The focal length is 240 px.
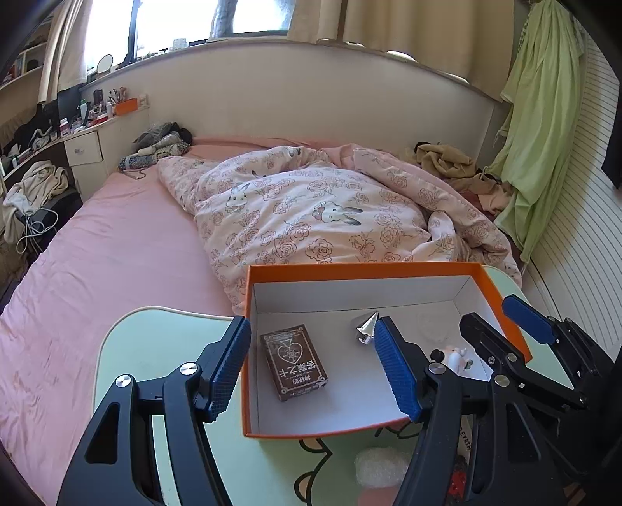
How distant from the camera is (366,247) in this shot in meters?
0.35

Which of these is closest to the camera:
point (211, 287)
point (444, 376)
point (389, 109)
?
point (444, 376)

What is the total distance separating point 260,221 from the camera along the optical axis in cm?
40.1

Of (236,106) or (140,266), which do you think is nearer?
(140,266)

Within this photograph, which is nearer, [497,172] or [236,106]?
[497,172]

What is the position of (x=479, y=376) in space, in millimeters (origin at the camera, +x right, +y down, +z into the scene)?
(182, 126, 187)

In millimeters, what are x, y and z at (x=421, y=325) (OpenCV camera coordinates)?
(121, 71, 234)

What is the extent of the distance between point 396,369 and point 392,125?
46.73 inches

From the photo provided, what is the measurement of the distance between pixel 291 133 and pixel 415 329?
3.670ft

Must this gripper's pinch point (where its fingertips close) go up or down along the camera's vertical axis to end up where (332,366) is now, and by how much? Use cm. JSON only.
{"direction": "down", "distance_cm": 5.8}

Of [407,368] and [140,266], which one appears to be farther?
[140,266]

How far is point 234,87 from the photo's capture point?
905 mm

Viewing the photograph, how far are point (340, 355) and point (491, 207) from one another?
0.79m

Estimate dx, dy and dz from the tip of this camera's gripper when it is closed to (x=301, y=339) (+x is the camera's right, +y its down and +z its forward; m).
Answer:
(-0.008, 0.032, 0.062)

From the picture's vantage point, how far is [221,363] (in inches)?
3.07

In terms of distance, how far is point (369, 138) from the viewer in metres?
1.04

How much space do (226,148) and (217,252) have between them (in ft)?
2.75

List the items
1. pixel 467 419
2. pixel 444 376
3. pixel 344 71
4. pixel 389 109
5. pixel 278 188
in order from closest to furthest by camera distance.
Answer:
pixel 444 376
pixel 467 419
pixel 278 188
pixel 344 71
pixel 389 109

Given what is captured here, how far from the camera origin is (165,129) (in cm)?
92.9

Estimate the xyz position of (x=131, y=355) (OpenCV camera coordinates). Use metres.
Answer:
(-0.175, 0.093, 0.171)

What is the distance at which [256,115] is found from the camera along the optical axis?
39.82 inches

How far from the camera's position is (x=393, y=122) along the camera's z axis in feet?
3.17

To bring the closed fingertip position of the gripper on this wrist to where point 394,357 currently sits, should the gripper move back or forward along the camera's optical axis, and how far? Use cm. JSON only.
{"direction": "back", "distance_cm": 4.5}

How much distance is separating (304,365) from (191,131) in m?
1.36

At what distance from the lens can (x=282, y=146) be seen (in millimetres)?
632

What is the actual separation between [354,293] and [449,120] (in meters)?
1.18

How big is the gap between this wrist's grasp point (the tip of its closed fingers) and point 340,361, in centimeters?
9.2
